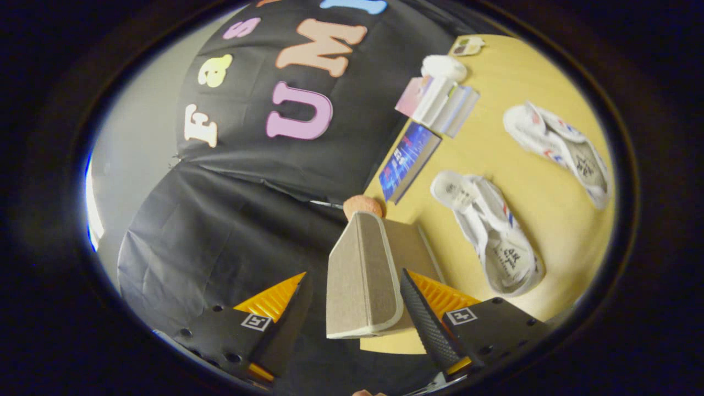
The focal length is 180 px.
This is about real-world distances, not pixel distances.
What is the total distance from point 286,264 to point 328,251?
0.214 meters

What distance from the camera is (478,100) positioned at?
0.298 metres

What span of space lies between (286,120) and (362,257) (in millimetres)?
789

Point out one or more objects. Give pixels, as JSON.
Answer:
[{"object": "pale wall", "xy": [132, 148]}]

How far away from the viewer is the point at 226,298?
46.8cm

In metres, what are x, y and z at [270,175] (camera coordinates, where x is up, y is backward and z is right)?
(0.188, -0.927, -0.483)

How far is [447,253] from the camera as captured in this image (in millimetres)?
309

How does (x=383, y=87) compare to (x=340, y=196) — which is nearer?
(x=383, y=87)

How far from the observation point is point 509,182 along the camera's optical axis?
8.68 inches

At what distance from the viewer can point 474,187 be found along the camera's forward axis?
21.2cm

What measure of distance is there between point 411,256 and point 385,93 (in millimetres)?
732

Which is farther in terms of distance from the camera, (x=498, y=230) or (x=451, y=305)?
(x=498, y=230)

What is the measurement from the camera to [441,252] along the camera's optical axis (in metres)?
0.324

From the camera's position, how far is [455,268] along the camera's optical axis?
10.87 inches

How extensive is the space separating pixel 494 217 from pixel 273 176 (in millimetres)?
1011

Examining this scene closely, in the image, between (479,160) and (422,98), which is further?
(422,98)

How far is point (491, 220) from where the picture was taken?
6.82 inches

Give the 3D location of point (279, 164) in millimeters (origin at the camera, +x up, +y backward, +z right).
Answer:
(248, -891, -415)
